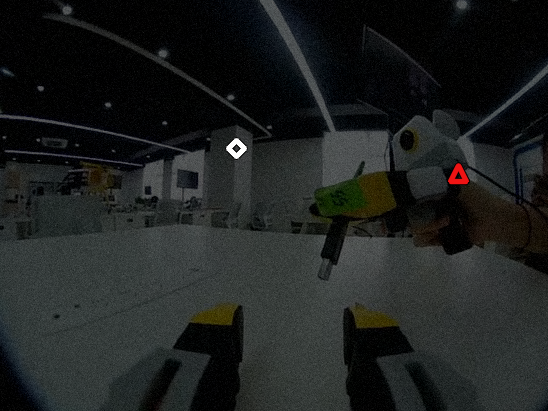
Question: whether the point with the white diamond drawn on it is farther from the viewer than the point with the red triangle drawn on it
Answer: Yes.

